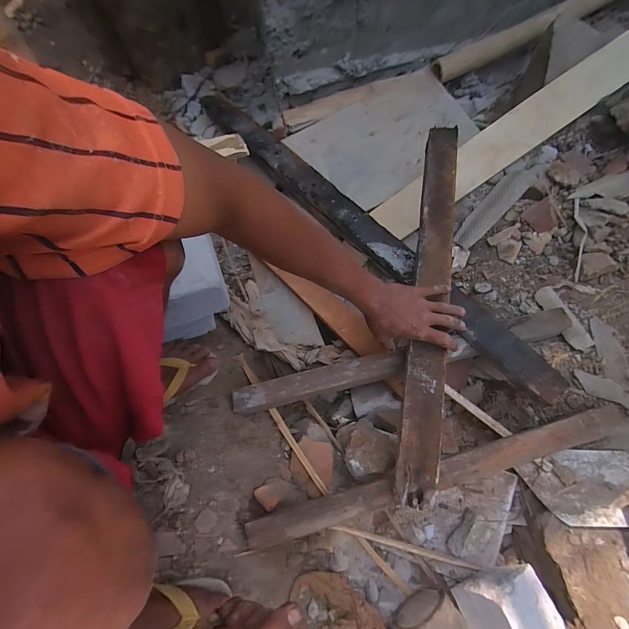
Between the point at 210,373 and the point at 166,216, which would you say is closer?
the point at 166,216

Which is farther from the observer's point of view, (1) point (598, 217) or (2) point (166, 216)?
(1) point (598, 217)

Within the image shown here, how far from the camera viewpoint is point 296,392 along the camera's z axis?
0.54m

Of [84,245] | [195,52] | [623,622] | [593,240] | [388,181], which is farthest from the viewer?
[195,52]

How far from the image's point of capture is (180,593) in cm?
40.5

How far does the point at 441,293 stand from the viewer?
474mm

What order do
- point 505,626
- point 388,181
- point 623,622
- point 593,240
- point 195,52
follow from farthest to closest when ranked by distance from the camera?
point 195,52, point 388,181, point 593,240, point 623,622, point 505,626

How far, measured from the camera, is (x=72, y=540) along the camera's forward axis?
13.5 centimetres

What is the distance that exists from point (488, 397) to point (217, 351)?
522mm

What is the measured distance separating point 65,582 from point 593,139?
3.631ft

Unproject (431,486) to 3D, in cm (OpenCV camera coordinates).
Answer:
(16.1, 23.7, 43.4)

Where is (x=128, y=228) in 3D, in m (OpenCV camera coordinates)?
(-0.109, -0.050, 0.184)

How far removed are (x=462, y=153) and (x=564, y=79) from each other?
28.2 centimetres

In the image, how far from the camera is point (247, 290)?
727 millimetres

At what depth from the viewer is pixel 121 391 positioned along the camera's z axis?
0.28m

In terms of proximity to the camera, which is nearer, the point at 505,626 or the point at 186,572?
the point at 505,626

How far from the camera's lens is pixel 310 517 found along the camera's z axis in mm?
469

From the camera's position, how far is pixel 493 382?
0.61m

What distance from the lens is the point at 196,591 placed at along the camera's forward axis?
0.41 metres

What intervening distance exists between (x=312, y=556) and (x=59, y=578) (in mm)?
491

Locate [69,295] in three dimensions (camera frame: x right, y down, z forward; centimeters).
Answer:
(-16.0, -1.3, 20.5)

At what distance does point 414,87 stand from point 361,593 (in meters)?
1.12

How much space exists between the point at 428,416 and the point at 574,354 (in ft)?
1.06
